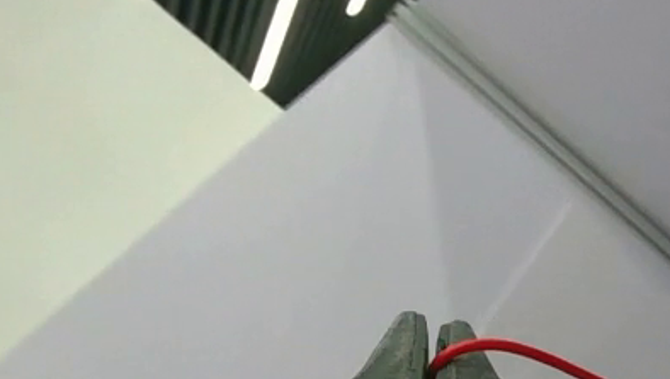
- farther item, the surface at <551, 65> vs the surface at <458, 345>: surface at <551, 65>
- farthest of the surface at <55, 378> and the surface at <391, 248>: surface at <391, 248>
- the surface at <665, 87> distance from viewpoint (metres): 0.866
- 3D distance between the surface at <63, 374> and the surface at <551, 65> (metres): 0.685
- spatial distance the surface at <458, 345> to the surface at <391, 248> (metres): 0.782
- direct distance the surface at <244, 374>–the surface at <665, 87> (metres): 0.601
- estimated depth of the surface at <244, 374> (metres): 0.784
